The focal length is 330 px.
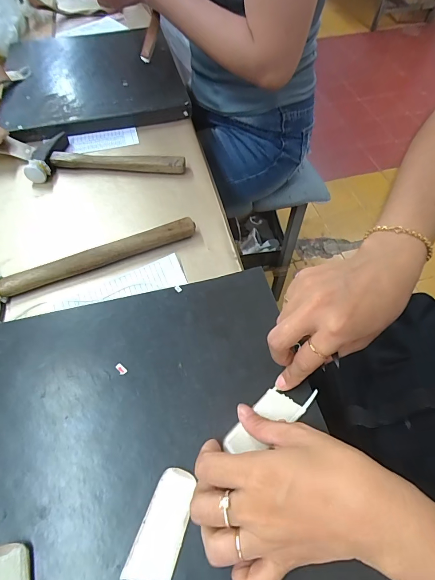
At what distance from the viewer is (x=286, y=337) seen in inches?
10.20

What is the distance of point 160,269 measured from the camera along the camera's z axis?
1.244 feet

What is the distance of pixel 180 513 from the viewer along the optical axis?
24.6cm

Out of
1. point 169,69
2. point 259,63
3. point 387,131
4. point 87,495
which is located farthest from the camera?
point 387,131

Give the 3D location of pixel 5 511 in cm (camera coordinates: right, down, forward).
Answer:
(-15.8, 16.5, 24.8)

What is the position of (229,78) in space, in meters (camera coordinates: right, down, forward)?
(0.022, -0.377, 0.594)

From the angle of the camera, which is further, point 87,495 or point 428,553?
point 87,495

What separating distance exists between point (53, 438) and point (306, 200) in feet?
2.243

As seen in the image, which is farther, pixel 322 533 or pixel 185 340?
pixel 185 340

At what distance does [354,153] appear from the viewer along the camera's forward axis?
1.742 meters

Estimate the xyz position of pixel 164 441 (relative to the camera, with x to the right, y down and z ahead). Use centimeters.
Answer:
(-4.4, 12.4, 27.3)

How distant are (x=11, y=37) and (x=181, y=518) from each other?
32.59 inches

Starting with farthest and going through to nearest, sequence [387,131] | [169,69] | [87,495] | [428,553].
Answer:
[387,131], [169,69], [87,495], [428,553]

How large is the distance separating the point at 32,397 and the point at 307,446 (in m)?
0.235

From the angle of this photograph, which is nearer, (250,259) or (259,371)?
(259,371)

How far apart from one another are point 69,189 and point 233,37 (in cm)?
31.3

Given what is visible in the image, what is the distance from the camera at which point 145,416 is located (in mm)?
283

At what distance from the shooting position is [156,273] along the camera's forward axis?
37.8 centimetres

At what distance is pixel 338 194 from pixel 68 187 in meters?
1.251

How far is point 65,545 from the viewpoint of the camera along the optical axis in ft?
0.781

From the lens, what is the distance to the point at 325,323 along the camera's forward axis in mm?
247

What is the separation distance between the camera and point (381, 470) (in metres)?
0.207

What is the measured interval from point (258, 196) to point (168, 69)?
29.3cm
